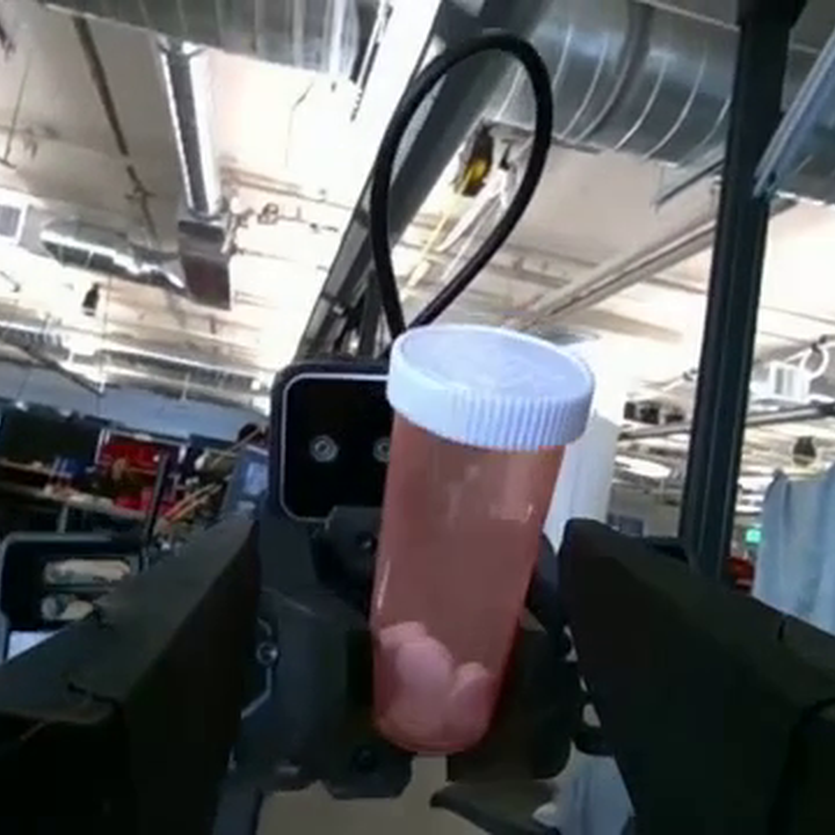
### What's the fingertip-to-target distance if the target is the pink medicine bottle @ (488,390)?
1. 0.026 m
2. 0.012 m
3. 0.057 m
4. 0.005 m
1

